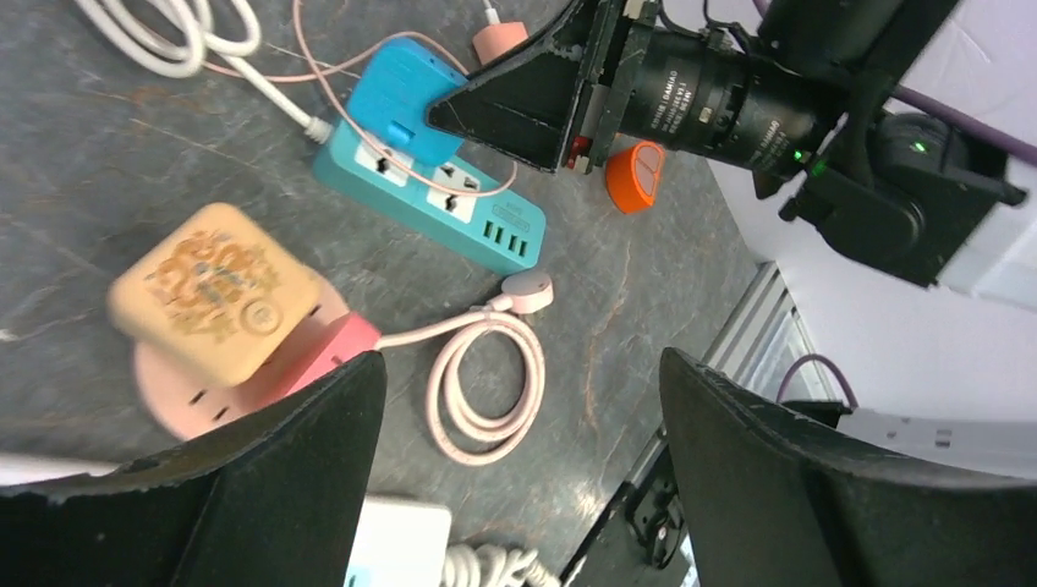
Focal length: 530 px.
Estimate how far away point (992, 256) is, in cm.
23.4
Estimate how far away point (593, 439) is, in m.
0.436
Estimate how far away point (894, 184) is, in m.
0.236
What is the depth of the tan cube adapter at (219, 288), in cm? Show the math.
Real span: about 5.8 cm
Endpoints: (161, 353), (268, 235)
Apparent span = sqrt((268 - 161)^2 + (353 - 235)^2) = 159 px
Distance from the camera = focal length * real span / apparent span = 530 * 5.8 / 159 = 19.3 cm
